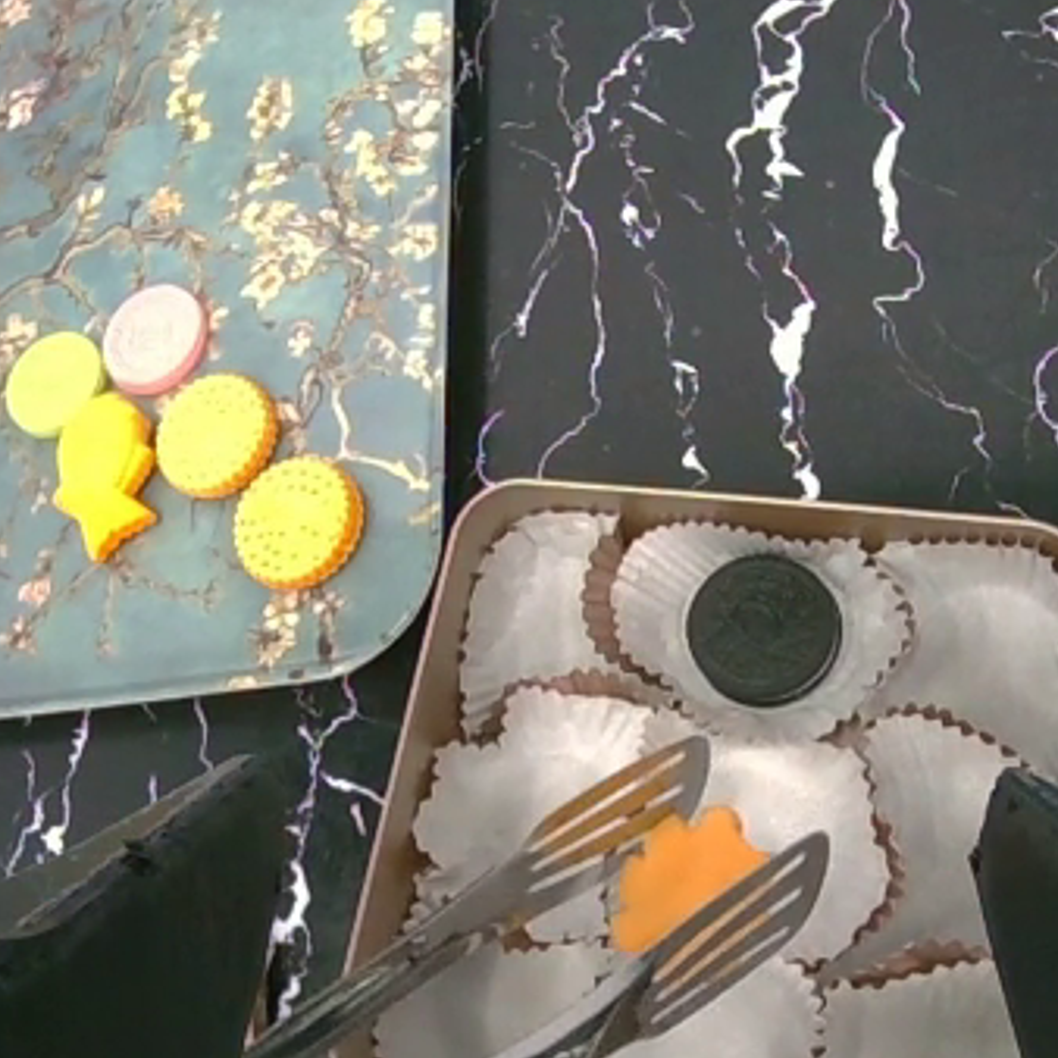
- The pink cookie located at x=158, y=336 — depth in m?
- 0.476 m.
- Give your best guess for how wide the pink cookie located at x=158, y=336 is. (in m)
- 0.045 m.
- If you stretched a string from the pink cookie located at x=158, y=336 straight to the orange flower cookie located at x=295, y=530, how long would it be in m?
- 0.115 m.
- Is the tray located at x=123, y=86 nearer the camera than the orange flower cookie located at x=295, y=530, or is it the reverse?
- The orange flower cookie.
